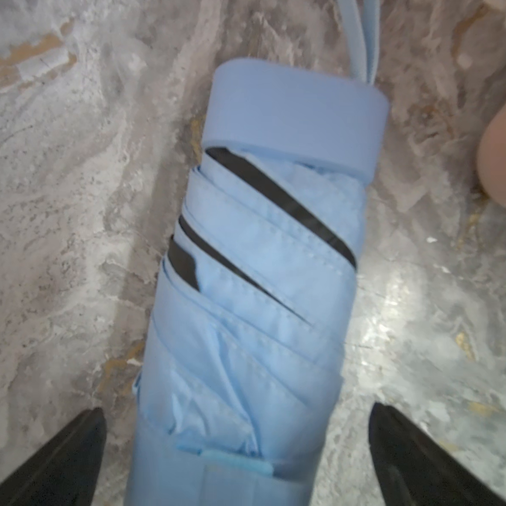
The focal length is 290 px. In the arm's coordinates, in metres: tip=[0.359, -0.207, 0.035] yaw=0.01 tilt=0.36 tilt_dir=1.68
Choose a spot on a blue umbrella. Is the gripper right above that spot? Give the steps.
Blue umbrella: pixel (240, 382)
Spot straight below the gripper: (236, 418)
Offset right in the image: about 0.002 m
Offset up in the image: about 0.022 m
Image right, in the arm's axes = (cos(yaw), sin(yaw)) = (cos(0.01), sin(0.01)) = (1.000, 0.010)
Image up, in the arm's axes = (-sin(yaw), cos(yaw)) = (-0.010, 1.000)
Move = offset right * image right + offset up * image up = 0.002 * (1.000, 0.010) + 0.022 * (-0.010, 1.000) = (0.002, 0.022) m
New position = tip + move = (0.359, -0.207) + (0.002, 0.022) = (0.361, -0.185) m
Length of the move = sqrt(0.002^2 + 0.022^2) = 0.022 m
Lined up (within 0.02 m)? 0.022 >= 0.02, so no
